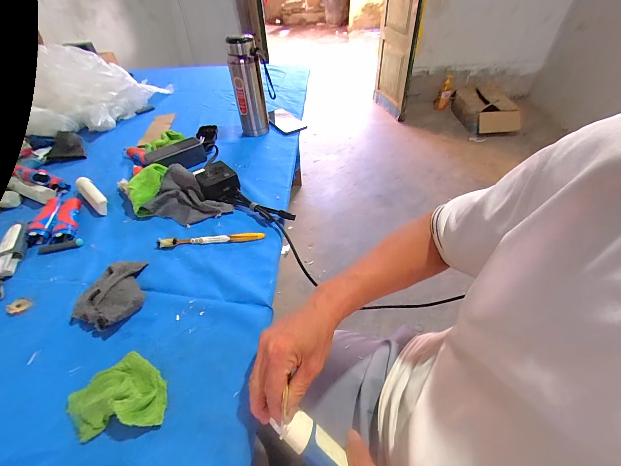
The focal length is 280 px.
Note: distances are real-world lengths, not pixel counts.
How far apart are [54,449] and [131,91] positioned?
984mm

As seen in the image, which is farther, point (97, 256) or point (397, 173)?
point (397, 173)

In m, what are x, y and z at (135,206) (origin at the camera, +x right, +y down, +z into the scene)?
(-0.340, -0.052, 0.543)

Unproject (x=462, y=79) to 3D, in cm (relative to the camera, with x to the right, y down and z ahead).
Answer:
(110.4, -111.4, 203.0)

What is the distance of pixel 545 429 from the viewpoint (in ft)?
0.650

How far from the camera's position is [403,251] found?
0.376 meters

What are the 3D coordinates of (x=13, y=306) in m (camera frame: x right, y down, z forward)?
(-0.442, 0.109, 0.415)

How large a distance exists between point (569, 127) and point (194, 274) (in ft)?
8.346

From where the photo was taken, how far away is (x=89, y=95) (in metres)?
0.849

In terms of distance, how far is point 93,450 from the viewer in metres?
0.298

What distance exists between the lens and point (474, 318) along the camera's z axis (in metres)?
0.271

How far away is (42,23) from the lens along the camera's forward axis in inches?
49.06

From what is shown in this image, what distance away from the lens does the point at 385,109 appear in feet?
7.288

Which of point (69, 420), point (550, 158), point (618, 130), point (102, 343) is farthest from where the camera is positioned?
point (102, 343)

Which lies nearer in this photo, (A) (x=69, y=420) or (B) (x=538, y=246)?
(B) (x=538, y=246)

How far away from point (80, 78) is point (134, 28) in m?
1.446

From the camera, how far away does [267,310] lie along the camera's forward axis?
0.407 m

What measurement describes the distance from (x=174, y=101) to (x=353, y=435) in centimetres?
111.3

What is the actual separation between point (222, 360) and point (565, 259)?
1.210ft

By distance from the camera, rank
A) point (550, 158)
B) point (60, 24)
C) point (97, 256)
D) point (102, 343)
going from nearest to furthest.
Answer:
1. point (550, 158)
2. point (102, 343)
3. point (97, 256)
4. point (60, 24)

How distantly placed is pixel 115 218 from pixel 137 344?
29.8cm

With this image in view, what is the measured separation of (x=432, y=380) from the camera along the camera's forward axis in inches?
11.50

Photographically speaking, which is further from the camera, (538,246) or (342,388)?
(342,388)
